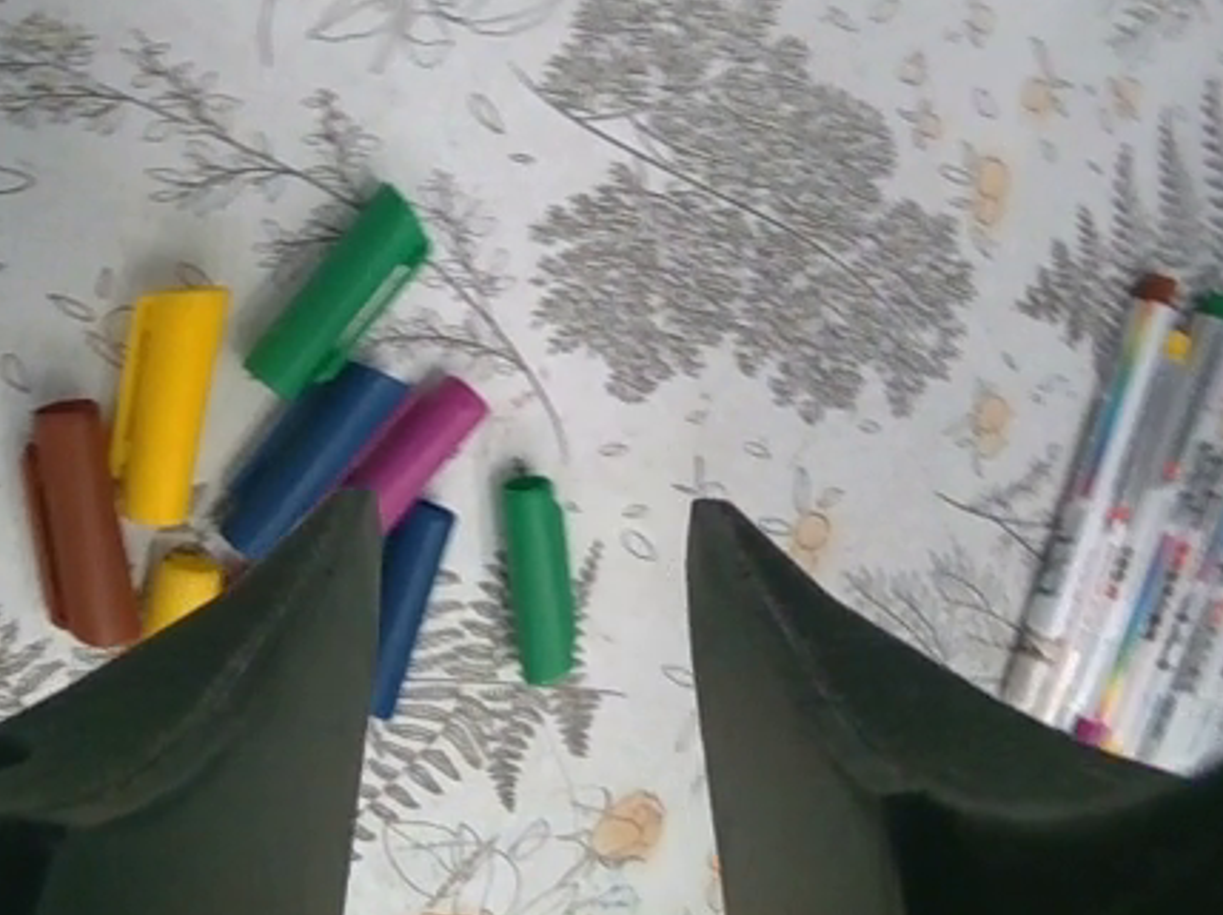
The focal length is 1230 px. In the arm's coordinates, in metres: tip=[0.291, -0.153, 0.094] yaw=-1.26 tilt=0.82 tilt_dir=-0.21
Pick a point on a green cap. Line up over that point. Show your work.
Green cap: at (372, 260)
Going straight down, the gripper lands at: (333, 398)
Offset right in the image ≈ 0.007 m
Offset up in the image ≈ 0.025 m
Image right, in the arm's axes = (cos(yaw), sin(yaw)) = (cos(-1.26), sin(-1.26)) = (0.306, -0.952)
Image up, in the arm's axes = (-sin(yaw), cos(yaw)) = (0.952, 0.306)
Move = offset right × image right + offset up × image up = 0.007 × (0.306, -0.952) + 0.025 × (0.952, 0.306) = (0.026, 0.001) m
New position = tip + move = (0.291, -0.153) + (0.026, 0.001) = (0.317, -0.152) m
Distance to move = √(0.026² + 0.001²) = 0.026 m
Lined up before moving (within 0.02 m)? 0.026 ≥ 0.02, so no
